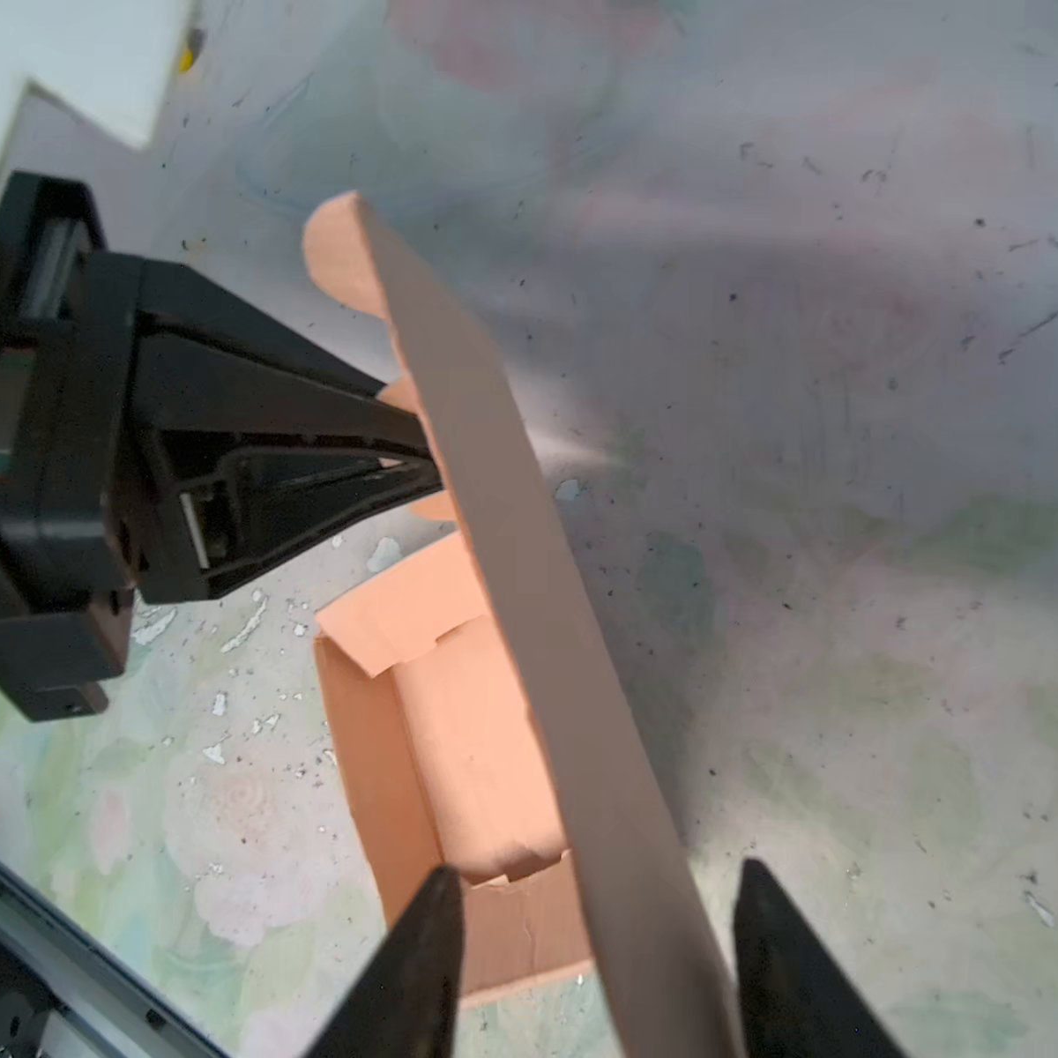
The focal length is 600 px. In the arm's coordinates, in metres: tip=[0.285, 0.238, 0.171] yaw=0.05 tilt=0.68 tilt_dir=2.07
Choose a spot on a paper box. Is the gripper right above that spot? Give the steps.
Paper box: at (471, 689)
Going straight down, the gripper lands at: (713, 737)
Offset right in the image: about -0.103 m
Offset up in the image: about 0.017 m
Image right, in the arm's axes = (cos(yaw), sin(yaw)) = (cos(0.05), sin(0.05)) = (0.999, 0.050)
Image up, in the arm's axes = (-sin(yaw), cos(yaw)) = (-0.050, 0.999)
Move = offset right * image right + offset up * image up = -0.103 * (0.999, 0.050) + 0.017 * (-0.050, 0.999) = (-0.104, 0.012) m
Target = tip + move = (0.285, 0.238) + (-0.104, 0.012) = (0.181, 0.250) m
Distance to move = sqrt((-0.104)^2 + 0.012^2) = 0.105 m
Lined up (within 0.02 m)? 0.105 >= 0.02, so no
